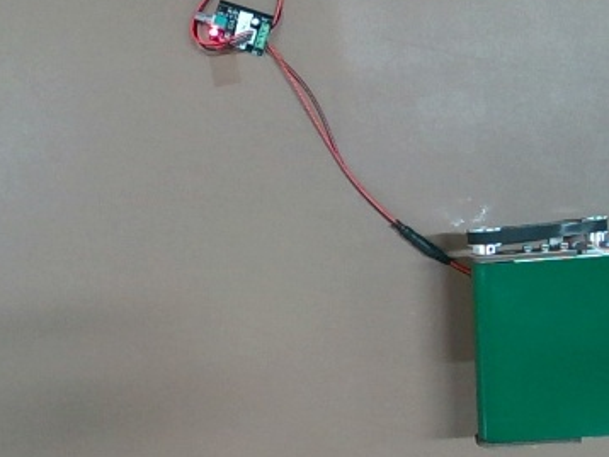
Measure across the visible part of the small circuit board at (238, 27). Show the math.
Real size: about 4.9 cm
Endpoints: (213, 19), (268, 37)
Apparent size = sqrt((268 - 213)^2 + (37 - 19)^2) = 58 px
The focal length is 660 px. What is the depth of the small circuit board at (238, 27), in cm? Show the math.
Depth = focal length * real size / apparent size = 660 * 4.9 / 58 = 55.8 cm
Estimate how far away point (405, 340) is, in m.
0.598
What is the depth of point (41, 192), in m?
0.593
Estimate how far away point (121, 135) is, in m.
0.585
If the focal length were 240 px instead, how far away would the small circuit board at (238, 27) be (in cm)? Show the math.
Depth = focal length * real size / apparent size = 240 * 4.9 / 58 = 20.3 cm
